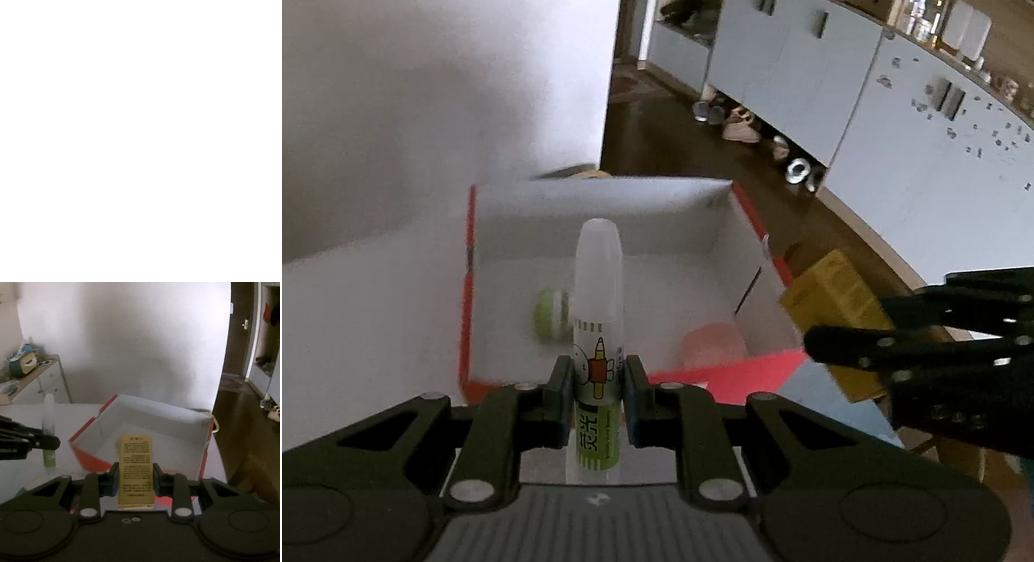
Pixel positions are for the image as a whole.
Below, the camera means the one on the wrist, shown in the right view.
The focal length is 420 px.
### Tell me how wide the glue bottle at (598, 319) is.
~0.6 inches

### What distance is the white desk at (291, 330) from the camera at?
~14.1 inches

